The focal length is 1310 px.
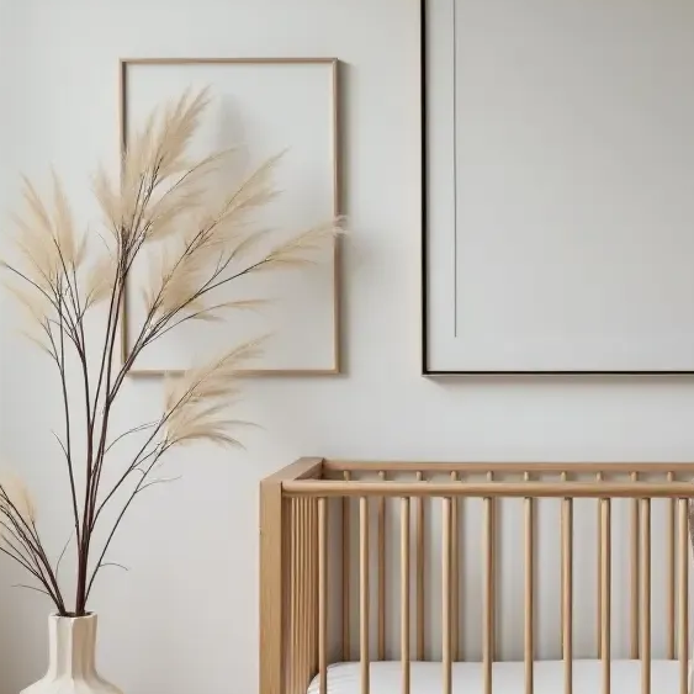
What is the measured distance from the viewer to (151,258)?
8.43ft

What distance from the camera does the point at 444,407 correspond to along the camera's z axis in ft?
8.43

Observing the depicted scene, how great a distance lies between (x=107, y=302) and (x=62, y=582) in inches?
22.0

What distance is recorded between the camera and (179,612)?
8.51 feet

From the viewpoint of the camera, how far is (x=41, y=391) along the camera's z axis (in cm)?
263

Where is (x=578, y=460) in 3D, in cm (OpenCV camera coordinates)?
(45, 22, 255)

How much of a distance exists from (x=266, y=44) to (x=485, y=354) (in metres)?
0.74

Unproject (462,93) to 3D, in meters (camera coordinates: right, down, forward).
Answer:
(0.22, -0.49, 2.55)

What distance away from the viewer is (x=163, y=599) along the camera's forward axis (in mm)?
2594

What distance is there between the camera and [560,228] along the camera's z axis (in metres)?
2.54

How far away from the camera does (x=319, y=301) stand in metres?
2.58

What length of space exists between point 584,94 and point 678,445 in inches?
27.8

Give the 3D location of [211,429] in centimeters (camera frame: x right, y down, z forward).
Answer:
(-25, 15, 244)

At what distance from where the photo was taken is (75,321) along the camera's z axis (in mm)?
2581

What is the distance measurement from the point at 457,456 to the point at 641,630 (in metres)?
0.69

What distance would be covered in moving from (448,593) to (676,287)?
0.90 meters

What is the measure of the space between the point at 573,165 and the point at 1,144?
1.12 meters

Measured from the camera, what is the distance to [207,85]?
2.59m
